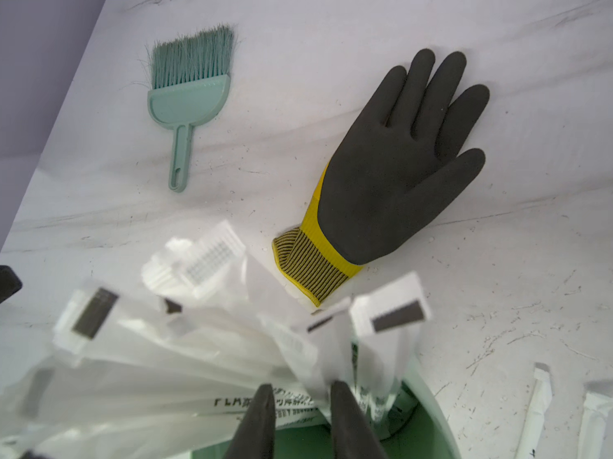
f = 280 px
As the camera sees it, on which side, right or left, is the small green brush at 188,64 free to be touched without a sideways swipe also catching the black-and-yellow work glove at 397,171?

left

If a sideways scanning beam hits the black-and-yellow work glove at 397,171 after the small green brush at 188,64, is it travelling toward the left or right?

right

